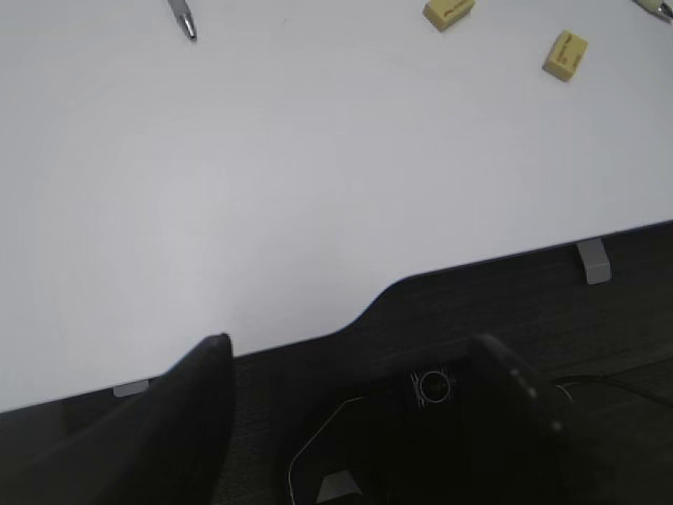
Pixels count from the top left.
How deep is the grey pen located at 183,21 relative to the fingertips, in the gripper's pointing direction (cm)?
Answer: 27.4 cm
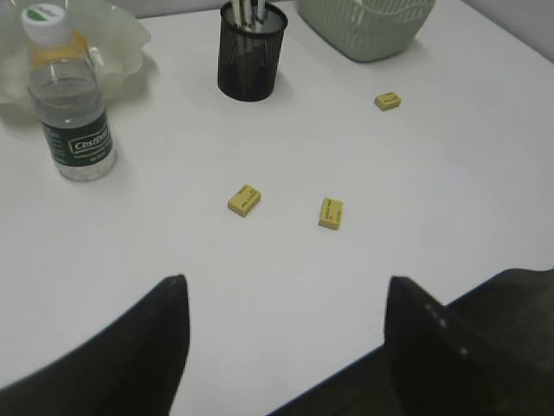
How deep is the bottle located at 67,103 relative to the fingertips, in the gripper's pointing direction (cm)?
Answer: 26.6 cm
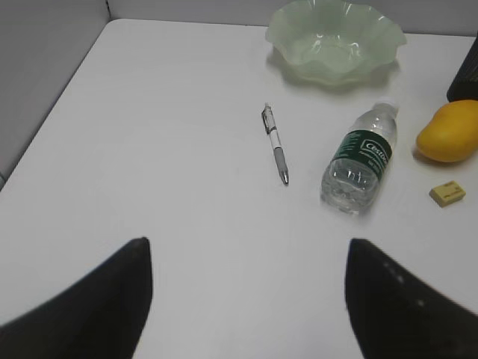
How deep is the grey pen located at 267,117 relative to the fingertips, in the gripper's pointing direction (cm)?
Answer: 40.3 cm
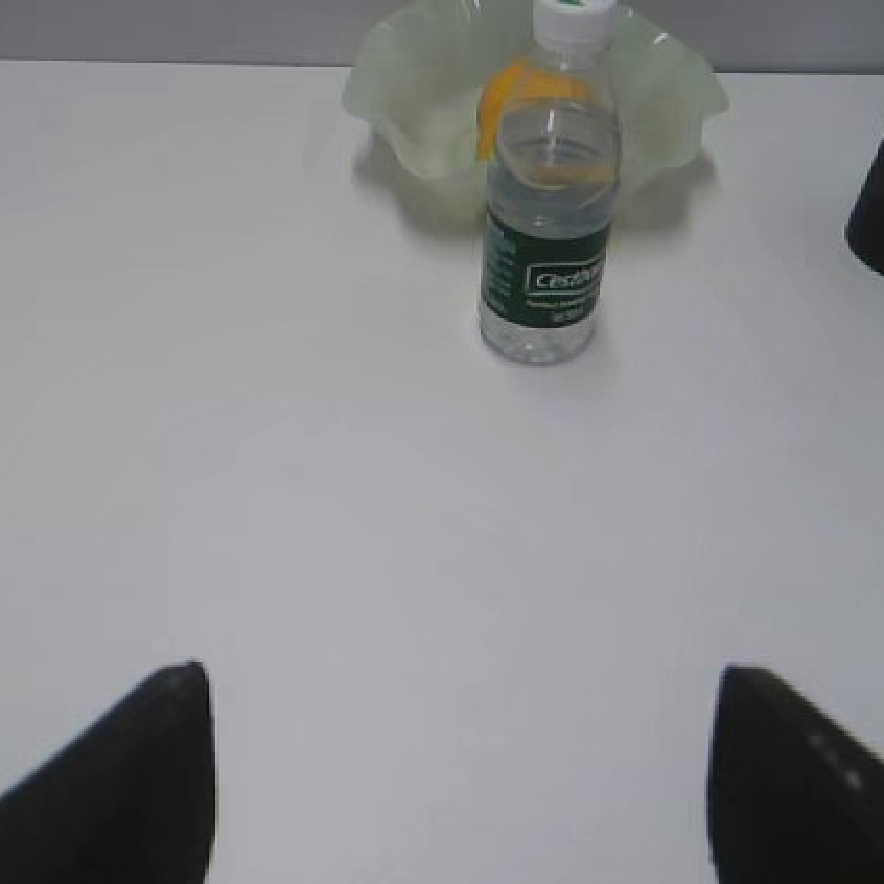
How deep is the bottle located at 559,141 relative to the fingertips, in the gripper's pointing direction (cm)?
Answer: 35.0 cm
